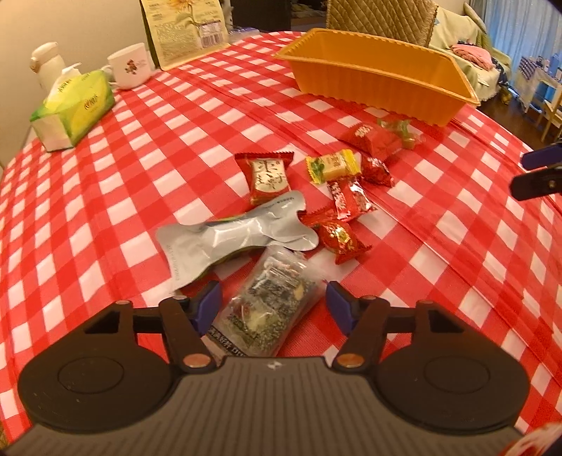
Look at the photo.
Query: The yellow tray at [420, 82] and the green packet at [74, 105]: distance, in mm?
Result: 487 millimetres
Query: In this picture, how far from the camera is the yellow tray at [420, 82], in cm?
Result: 23.9 centimetres
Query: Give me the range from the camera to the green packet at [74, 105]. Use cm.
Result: 29.2 centimetres
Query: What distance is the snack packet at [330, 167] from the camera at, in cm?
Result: 22.6 centimetres
